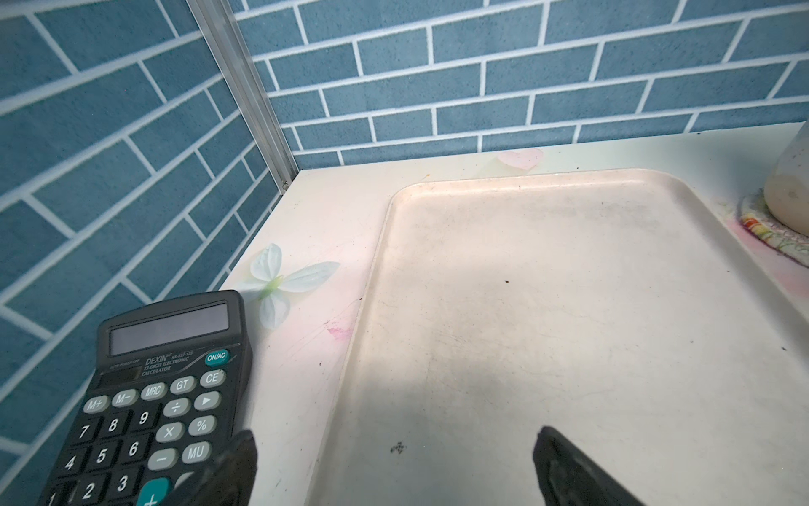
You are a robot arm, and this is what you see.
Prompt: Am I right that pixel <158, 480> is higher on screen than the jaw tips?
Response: No.

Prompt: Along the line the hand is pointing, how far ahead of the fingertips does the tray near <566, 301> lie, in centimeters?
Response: 11.7 centimeters or so.

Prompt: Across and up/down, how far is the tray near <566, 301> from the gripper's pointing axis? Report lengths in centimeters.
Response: To line the gripper up with the tray near <566, 301> in its own frame, it should move 13.0 centimeters right and 2.3 centimeters down.

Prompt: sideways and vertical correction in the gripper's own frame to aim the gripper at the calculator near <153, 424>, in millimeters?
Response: The gripper should go 154 millimeters left and 73 millimeters down.

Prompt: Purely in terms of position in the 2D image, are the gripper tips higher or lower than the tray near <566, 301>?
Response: The gripper tips are lower in the 2D image.

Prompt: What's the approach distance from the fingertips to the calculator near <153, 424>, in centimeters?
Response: Close to 6.3 centimeters.

